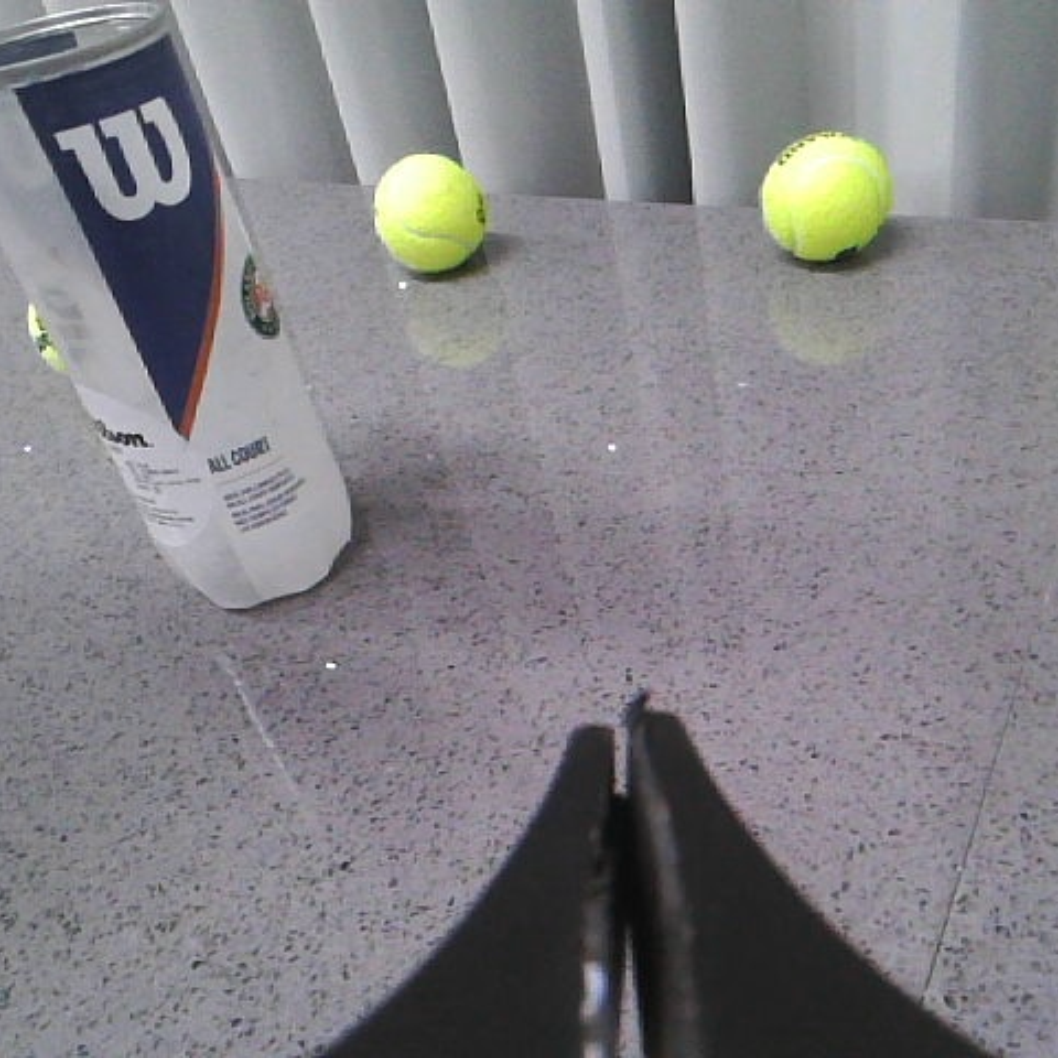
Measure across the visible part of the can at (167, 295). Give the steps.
Actual size ~ 7.1 cm
Edge pixels: (58, 351), (256, 250)
Size in the image = sqrt((256 - 58)**2 + (351 - 250)**2) = 222 px
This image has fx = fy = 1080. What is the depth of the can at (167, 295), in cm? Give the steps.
Distance = focal length * actual size / size in the image = 1080 * 7.1 / 222 = 34.5 cm
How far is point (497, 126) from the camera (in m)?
0.746
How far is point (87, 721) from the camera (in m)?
0.392
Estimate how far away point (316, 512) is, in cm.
41.8
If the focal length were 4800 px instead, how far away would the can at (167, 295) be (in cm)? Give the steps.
Distance = focal length * actual size / size in the image = 4800 * 7.1 / 222 = 153.5 cm
